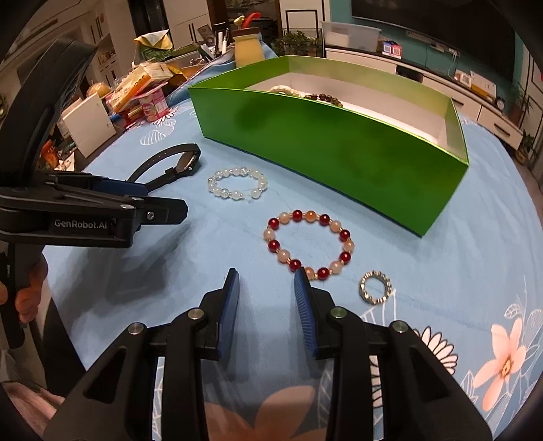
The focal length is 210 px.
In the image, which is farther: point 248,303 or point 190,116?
point 190,116

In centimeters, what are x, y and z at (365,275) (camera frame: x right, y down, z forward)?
(6.3, 3.5, 12.1)

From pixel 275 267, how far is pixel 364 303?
63 millimetres

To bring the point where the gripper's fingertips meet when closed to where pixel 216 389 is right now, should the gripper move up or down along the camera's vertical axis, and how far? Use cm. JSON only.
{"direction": "down", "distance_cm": 6.2}

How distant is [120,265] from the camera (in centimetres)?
14.6

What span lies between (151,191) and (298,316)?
0.189 m

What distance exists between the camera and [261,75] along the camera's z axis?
0.265 metres

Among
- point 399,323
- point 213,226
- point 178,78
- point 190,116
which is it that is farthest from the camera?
point 178,78

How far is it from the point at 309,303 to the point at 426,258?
0.347 feet

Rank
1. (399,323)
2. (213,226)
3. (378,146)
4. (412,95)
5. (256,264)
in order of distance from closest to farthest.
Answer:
(399,323), (378,146), (256,264), (213,226), (412,95)

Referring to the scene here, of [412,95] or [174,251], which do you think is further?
[412,95]

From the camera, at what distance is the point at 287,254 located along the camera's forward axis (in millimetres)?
138

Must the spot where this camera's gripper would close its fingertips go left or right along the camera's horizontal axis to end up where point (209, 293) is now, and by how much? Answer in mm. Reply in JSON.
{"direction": "left", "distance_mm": 30}

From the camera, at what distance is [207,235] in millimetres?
156

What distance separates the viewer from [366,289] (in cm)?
11.7

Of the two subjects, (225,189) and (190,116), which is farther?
(190,116)

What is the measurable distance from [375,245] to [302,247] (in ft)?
0.174

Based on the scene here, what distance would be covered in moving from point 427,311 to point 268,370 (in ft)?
0.357

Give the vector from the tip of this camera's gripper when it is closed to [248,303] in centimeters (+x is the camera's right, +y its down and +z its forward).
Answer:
(-1.3, 1.5, -0.7)

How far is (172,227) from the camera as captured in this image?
6.48 inches

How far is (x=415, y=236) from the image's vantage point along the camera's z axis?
0.135 metres

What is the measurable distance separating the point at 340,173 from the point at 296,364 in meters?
0.136

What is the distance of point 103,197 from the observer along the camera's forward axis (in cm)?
8.3

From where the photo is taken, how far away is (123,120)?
0.367 metres

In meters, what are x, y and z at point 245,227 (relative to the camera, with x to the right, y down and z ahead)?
(-0.017, 0.005, 0.157)

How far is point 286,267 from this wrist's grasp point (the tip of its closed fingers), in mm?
13

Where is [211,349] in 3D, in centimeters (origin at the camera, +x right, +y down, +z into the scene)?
(-2.1, 4.7, 6.3)
